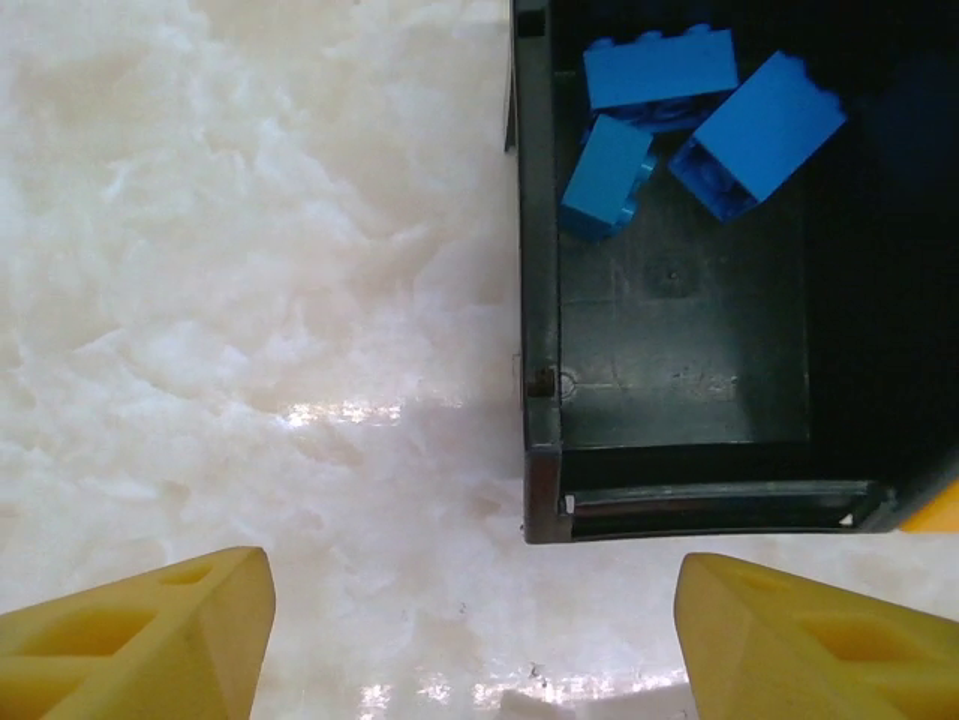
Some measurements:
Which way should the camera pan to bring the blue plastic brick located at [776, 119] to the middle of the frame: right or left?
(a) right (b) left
(a) right
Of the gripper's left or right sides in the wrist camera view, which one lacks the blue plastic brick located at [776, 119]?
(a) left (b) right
(a) left
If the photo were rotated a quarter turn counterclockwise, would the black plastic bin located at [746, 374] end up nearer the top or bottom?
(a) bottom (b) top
(b) top
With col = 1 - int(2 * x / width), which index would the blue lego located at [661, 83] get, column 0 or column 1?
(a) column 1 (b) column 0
(b) column 0
